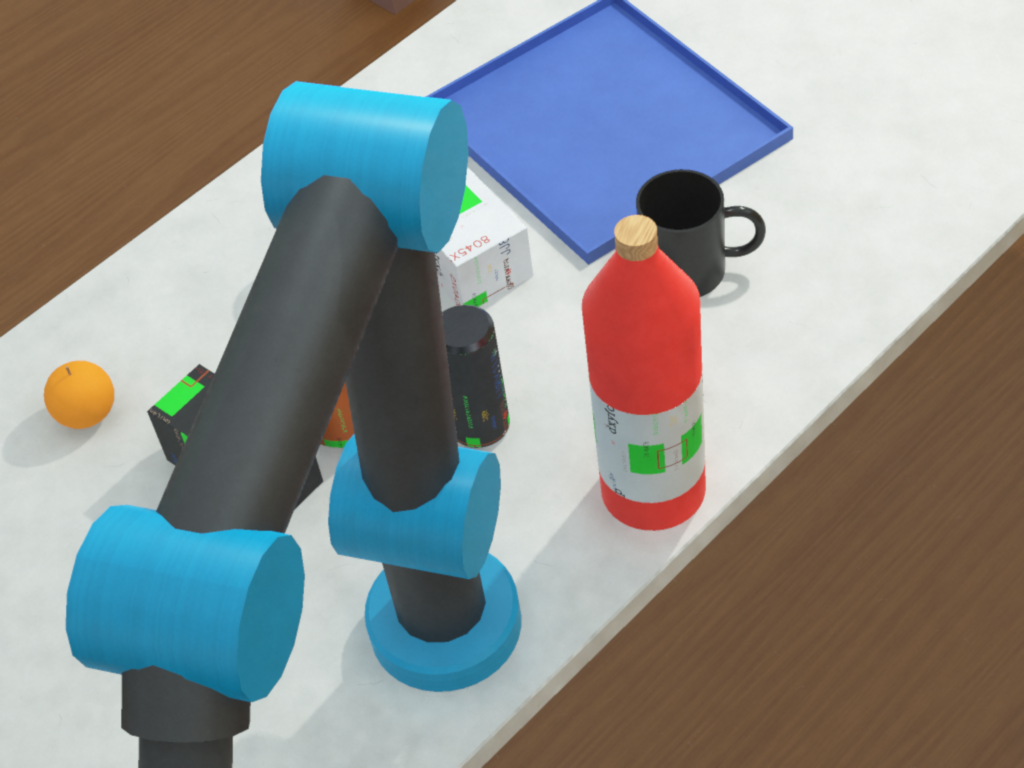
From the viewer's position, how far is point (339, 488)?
1.30 meters

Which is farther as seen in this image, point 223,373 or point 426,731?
point 426,731

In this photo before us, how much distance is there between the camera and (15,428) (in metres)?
1.64

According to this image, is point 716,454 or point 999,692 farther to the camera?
point 999,692

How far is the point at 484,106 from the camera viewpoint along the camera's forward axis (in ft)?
6.06

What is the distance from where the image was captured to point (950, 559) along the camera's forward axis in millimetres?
2529

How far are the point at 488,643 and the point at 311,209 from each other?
0.46 meters

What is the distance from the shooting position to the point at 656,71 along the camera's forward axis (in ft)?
6.08

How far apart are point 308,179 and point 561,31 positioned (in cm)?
87.0

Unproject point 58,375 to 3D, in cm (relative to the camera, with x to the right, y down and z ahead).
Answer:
(-39.8, -0.7, 160.5)

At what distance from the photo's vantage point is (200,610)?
967mm

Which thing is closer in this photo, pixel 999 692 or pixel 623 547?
pixel 623 547

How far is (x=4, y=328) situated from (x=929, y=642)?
1.55 meters

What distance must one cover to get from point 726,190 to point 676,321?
1.469 ft

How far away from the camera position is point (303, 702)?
4.713 feet

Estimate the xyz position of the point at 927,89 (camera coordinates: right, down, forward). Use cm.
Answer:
(40.9, -29.0, 180.2)

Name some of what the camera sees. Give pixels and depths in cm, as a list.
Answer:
- tray [605, 120]: 181.5 cm
- bottle [646, 382]: 135.5 cm

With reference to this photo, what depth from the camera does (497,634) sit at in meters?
1.42
